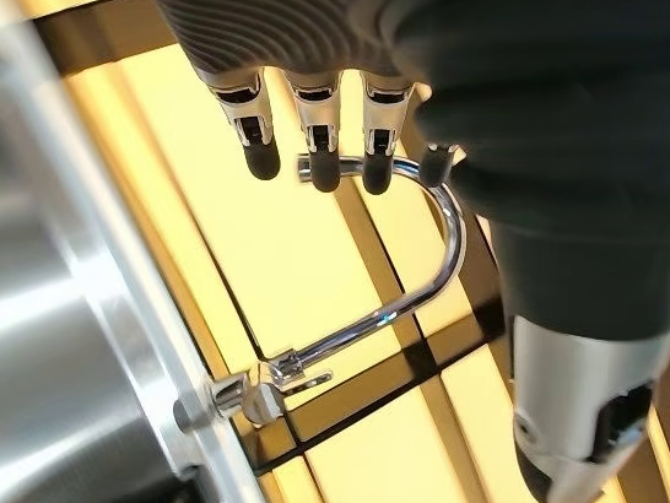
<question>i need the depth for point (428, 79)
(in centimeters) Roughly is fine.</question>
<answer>7 cm</answer>
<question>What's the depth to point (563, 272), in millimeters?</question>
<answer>65 mm</answer>
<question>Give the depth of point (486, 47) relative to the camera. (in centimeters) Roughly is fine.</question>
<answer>6 cm</answer>
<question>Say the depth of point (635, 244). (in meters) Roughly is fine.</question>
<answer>0.06 m</answer>
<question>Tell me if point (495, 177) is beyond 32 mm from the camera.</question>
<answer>Yes</answer>
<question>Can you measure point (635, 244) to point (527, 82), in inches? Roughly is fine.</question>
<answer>1 in</answer>
